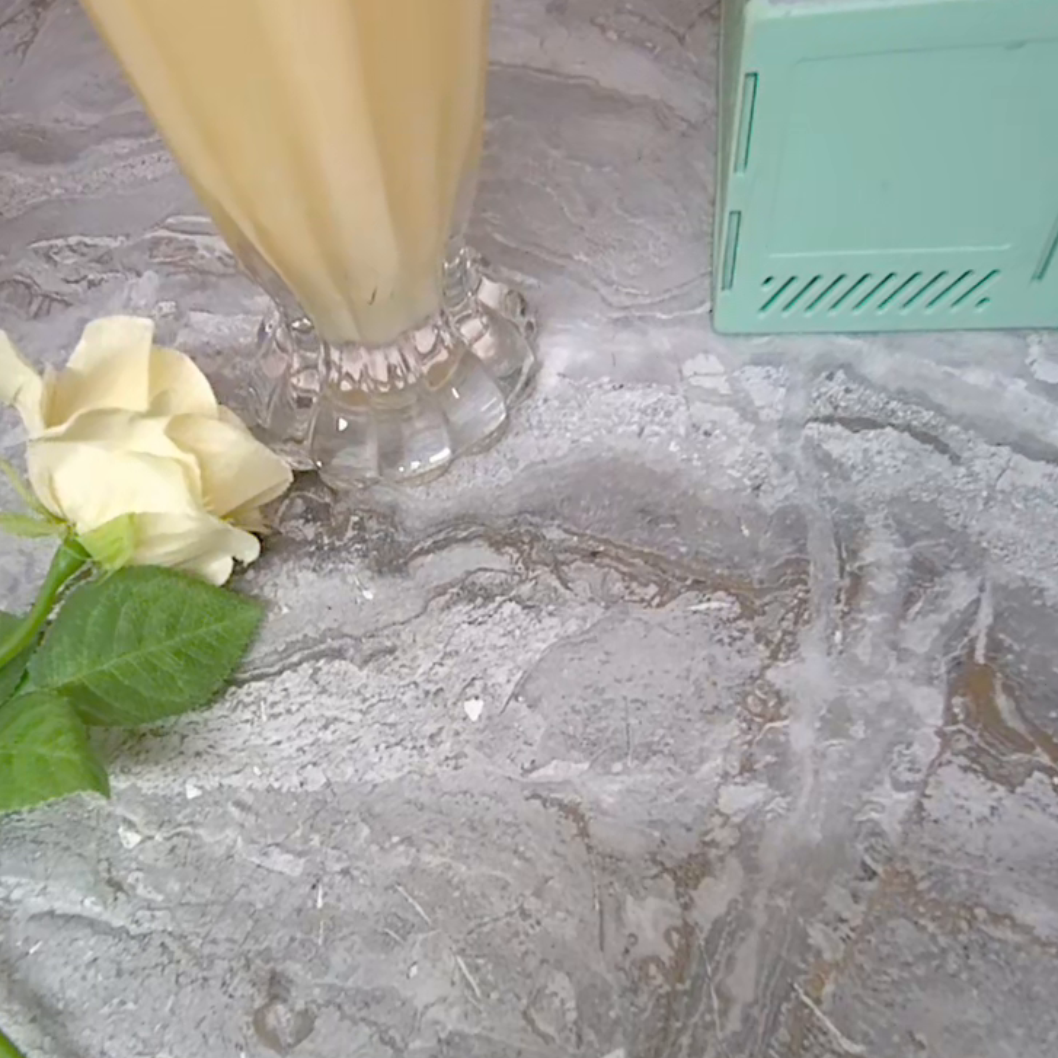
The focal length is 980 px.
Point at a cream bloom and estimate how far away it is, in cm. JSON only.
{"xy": [136, 447], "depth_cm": 25.2}
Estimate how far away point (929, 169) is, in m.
0.243
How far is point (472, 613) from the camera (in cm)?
27.0
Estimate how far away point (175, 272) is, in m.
0.361
